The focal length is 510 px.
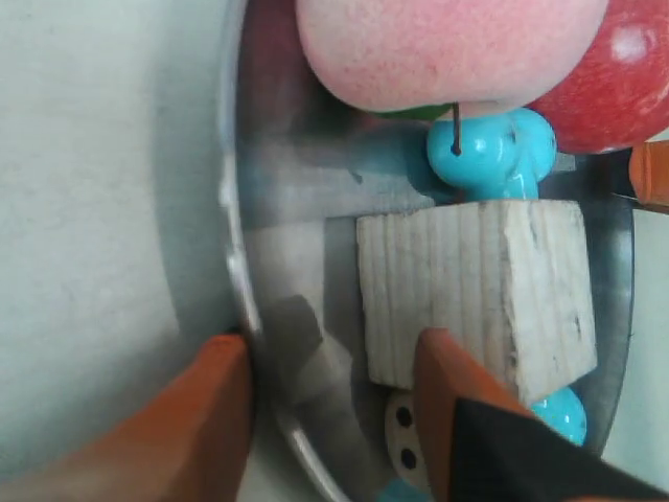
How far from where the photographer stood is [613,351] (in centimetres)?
26.3

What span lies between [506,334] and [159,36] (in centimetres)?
10.3

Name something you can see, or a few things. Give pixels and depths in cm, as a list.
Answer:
- cube (481, 292): 12.3 cm

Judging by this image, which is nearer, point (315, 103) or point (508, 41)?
point (508, 41)

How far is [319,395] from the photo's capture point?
5.21 inches

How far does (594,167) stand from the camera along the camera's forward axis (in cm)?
26.3

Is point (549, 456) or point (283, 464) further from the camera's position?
point (283, 464)

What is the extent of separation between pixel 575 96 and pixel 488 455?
14.9 cm

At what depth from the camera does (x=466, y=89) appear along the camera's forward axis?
4.73 inches

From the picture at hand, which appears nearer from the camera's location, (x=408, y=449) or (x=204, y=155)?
(x=204, y=155)

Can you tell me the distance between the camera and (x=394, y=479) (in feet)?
0.491

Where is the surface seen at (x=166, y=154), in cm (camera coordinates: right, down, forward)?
(-3.6, -1.6, 11.3)

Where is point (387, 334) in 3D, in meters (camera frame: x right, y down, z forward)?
(0.015, 0.029, 0.142)

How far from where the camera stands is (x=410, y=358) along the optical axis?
5.36 inches

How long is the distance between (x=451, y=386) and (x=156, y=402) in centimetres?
4.9

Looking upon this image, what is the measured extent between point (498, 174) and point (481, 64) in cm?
5.6

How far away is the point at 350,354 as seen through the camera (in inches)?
5.57

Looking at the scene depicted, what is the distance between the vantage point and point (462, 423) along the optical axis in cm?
8.2
